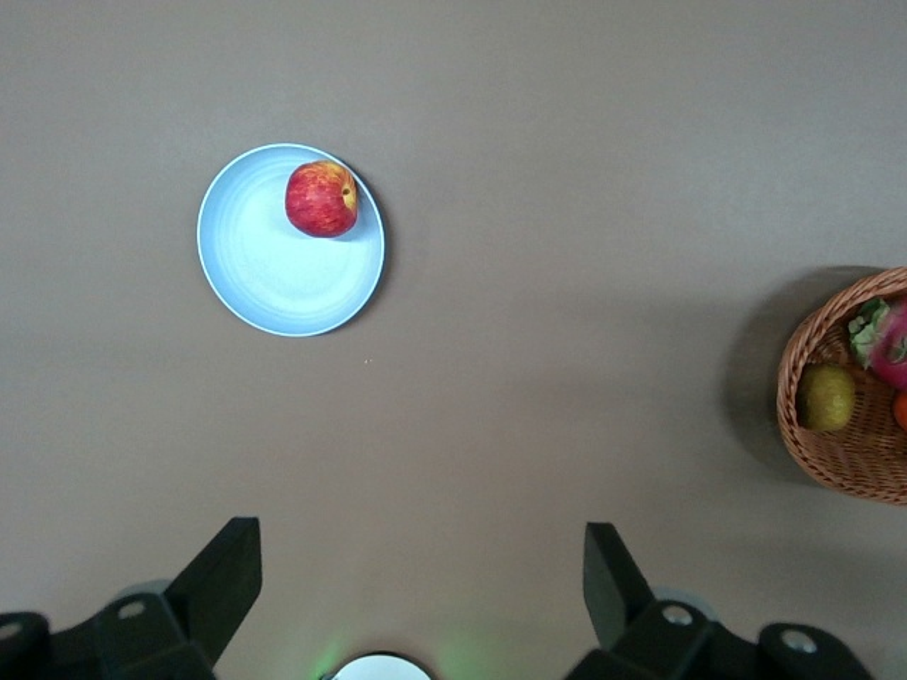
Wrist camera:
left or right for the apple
left
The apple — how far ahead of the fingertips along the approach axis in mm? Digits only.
365
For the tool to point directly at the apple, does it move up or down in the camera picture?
up
